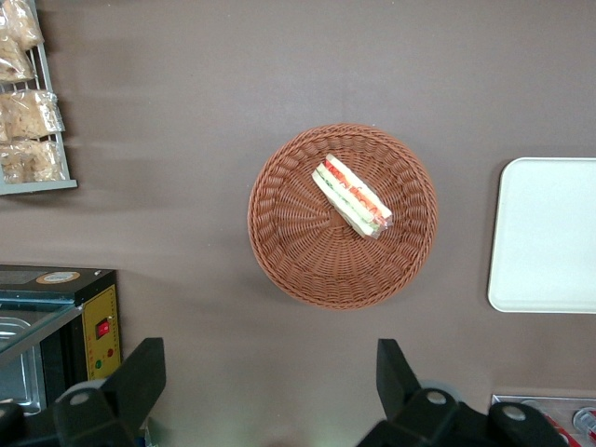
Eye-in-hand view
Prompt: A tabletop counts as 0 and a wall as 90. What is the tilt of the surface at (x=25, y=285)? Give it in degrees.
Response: 86

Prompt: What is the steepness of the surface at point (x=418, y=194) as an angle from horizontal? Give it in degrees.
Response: 62

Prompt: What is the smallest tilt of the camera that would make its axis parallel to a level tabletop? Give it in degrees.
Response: 80

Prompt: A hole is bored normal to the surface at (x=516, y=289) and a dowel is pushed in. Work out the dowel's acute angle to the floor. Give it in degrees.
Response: 89

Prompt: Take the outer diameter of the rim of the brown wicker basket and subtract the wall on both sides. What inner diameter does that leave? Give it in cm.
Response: 27.7

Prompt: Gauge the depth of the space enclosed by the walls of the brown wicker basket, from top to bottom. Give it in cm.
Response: 4.8

